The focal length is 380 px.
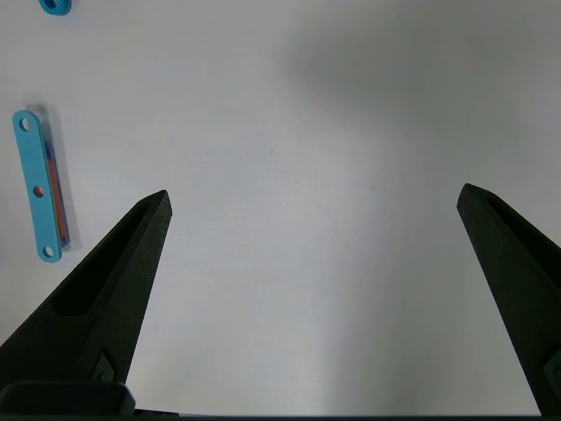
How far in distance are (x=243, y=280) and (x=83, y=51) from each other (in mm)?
196

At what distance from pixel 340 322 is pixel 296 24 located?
8.14 inches

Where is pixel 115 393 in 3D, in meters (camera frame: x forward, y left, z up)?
(0.059, 0.026, -0.029)

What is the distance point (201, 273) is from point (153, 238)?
0.193 meters

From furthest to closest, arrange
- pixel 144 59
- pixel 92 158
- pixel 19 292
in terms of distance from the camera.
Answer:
1. pixel 19 292
2. pixel 92 158
3. pixel 144 59

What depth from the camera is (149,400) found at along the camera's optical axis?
1.139 feet

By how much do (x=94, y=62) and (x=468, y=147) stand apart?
0.829ft

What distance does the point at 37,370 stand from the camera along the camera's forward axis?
0.065m

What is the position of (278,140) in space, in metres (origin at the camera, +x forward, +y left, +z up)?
(0.254, 0.001, 0.047)

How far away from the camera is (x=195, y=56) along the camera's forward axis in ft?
0.816

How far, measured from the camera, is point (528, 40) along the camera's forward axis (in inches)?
8.34

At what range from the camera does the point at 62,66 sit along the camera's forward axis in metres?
0.268

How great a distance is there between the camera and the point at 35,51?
0.878 ft

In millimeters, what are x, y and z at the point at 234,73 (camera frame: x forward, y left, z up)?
(247, 30, 88)

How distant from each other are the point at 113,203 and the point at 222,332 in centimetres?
13.2

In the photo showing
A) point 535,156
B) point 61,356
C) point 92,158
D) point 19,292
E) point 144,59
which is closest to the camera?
point 61,356

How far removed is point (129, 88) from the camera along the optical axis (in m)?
0.264

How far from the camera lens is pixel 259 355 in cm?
30.6

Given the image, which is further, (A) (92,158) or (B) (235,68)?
(A) (92,158)

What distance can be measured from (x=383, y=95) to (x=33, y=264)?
0.313 metres

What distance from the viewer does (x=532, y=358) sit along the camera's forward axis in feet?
0.288

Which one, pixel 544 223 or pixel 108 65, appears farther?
pixel 108 65

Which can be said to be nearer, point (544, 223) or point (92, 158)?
point (544, 223)
